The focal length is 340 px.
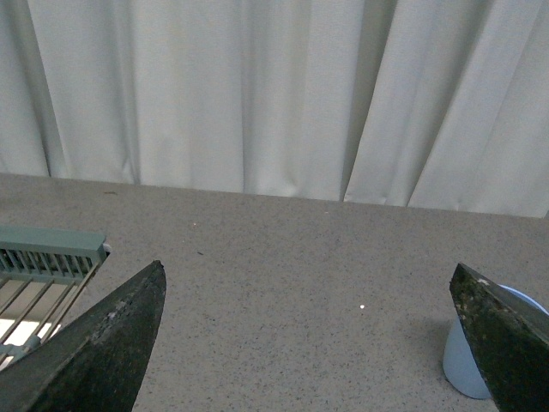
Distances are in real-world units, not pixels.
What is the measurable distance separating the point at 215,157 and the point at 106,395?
22.63 inches

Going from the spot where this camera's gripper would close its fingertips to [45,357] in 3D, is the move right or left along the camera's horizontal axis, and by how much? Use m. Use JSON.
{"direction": "left", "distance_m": 0.052}

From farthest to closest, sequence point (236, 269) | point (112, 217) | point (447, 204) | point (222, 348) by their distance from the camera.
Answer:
point (447, 204) > point (112, 217) > point (236, 269) > point (222, 348)

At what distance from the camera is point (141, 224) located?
0.56 meters

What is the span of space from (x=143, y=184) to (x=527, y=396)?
678 millimetres

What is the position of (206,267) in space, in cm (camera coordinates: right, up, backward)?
(-9.7, -8.0, -48.9)

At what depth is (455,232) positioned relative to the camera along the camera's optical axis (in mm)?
604

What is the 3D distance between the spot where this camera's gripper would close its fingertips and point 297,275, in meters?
0.39

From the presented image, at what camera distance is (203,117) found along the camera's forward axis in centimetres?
58.4

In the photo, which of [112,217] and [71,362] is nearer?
[71,362]

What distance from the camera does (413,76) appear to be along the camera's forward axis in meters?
0.52

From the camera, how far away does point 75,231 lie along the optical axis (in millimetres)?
505

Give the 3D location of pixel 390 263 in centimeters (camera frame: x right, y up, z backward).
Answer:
(17.8, -8.0, -52.1)

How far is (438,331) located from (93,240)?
0.48m

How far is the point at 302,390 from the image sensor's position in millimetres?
351

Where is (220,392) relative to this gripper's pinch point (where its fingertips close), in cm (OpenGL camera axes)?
(-6.4, -16.4, -24.0)

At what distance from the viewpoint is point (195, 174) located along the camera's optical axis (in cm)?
64.9

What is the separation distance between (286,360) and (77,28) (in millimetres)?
564

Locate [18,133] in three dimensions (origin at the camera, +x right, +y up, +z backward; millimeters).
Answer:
(-467, 143, -619)

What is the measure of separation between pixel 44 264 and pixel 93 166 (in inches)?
8.83

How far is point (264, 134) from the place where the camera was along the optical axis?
605 millimetres

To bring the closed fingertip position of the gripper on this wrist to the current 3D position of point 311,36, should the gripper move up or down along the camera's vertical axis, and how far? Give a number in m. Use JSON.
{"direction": "up", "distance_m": 0.278}

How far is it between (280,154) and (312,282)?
253mm

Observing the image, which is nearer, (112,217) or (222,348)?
(222,348)

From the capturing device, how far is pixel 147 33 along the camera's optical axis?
0.52 metres

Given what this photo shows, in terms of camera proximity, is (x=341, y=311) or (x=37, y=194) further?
(x=37, y=194)

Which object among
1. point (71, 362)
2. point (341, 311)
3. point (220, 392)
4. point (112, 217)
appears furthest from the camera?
point (112, 217)
